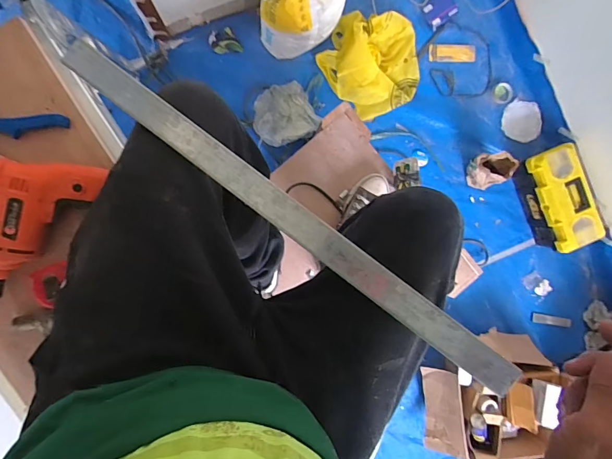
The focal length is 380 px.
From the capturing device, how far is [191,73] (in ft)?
4.833

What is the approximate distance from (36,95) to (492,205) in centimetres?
157.4

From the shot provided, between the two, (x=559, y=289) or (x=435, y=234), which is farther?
(x=559, y=289)

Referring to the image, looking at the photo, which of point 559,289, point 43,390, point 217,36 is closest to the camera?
point 43,390

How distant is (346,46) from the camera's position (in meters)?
1.447

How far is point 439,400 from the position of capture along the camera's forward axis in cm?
146.2

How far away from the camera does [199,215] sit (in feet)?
1.443

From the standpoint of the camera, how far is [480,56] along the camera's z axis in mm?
1566

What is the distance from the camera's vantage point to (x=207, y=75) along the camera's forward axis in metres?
1.475

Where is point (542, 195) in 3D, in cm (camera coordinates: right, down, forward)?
(91.5, -13.0, 146.3)

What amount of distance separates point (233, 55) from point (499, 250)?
1340 mm

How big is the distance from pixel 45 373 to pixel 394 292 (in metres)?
0.386

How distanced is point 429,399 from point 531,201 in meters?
0.890

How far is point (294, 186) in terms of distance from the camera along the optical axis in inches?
35.57

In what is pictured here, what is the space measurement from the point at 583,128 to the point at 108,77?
1700 millimetres

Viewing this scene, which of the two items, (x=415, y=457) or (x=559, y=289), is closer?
(x=415, y=457)

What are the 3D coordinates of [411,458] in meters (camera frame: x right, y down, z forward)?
(0.434, 0.944, 1.562)

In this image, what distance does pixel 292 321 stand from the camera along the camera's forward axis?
44.9cm

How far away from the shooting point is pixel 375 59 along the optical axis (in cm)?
144.5

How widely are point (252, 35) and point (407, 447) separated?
1764mm

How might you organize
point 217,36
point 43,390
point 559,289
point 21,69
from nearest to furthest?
1. point 43,390
2. point 21,69
3. point 217,36
4. point 559,289

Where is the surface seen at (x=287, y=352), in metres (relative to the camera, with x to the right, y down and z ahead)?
(-0.021, 0.143, 0.437)

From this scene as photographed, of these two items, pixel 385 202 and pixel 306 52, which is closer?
pixel 385 202
